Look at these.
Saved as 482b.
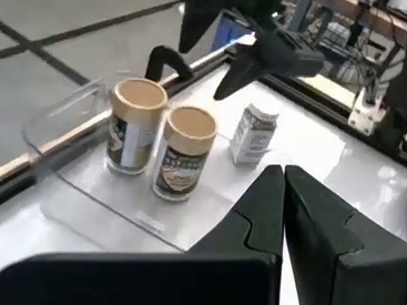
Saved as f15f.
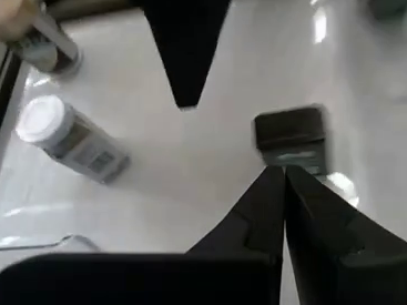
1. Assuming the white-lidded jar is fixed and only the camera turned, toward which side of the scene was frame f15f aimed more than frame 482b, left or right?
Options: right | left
right
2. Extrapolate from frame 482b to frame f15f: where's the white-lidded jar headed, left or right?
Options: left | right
left
